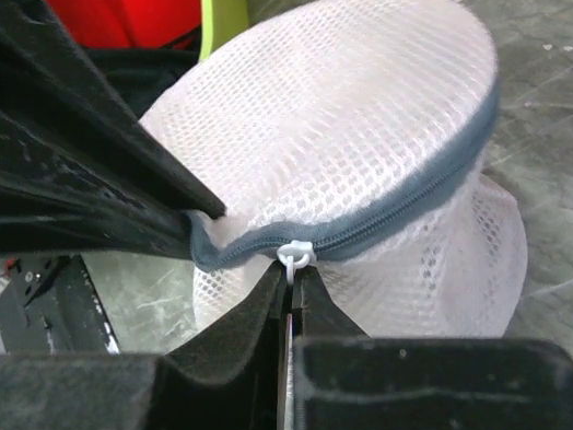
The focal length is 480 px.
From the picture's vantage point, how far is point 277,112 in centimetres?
16.9

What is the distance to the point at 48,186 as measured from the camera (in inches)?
4.31

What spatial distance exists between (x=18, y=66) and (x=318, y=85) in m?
0.096

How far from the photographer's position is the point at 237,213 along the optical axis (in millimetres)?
144

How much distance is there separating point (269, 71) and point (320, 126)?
4.6cm

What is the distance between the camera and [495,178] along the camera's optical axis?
0.845 feet

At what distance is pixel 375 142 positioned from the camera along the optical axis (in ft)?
0.455

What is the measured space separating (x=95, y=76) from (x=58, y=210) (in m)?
0.037

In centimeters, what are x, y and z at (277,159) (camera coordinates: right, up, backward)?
(-0.3, 1.8, -15.2)

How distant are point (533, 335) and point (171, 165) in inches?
7.71

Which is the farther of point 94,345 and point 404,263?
point 94,345

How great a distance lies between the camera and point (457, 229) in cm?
15.7

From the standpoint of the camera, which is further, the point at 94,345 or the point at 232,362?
the point at 94,345

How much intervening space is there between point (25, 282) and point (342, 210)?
0.447 metres

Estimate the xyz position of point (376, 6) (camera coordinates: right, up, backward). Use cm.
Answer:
(3.6, 8.3, -18.6)

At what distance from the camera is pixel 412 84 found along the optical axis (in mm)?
149

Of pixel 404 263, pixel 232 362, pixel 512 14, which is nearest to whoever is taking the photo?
pixel 232 362

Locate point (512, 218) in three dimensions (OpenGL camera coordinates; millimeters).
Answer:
(111, -2, -227)

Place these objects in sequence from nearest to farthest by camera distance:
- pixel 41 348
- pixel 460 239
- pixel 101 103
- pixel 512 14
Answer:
pixel 101 103
pixel 460 239
pixel 512 14
pixel 41 348

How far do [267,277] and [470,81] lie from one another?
8.5 centimetres

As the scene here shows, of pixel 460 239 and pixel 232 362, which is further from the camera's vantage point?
pixel 460 239

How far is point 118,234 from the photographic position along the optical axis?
14.2cm

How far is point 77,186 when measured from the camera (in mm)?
114
